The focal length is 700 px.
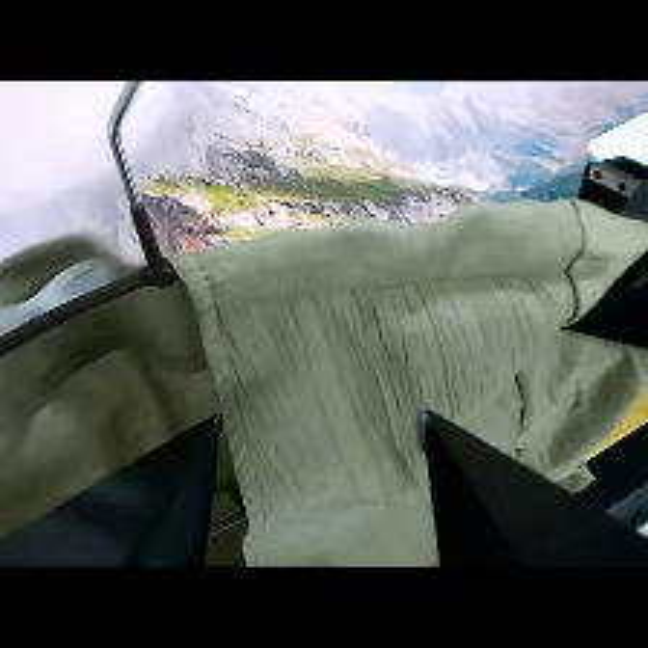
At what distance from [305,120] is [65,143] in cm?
24.6

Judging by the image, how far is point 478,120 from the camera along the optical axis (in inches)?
30.31

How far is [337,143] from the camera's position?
73.4 centimetres

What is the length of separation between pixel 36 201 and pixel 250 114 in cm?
23.3

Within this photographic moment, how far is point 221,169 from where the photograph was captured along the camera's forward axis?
0.706m

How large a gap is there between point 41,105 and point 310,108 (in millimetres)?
274

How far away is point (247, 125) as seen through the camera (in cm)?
72.1

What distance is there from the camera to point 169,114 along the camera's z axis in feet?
2.342

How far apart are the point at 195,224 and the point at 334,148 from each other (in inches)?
6.77

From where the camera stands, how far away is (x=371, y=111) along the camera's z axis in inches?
29.64

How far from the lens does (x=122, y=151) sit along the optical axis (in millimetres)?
690

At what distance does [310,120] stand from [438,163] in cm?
14.4

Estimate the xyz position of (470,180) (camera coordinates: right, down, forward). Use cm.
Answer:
(17.9, -16.5, 74.3)

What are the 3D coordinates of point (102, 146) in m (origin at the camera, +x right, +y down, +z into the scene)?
(-0.198, -0.187, 0.689)

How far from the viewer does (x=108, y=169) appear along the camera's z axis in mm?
683

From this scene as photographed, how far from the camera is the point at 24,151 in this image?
67.8 cm

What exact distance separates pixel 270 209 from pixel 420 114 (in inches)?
8.29

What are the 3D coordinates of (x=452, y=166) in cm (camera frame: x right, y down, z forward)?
(16.1, -18.1, 74.6)
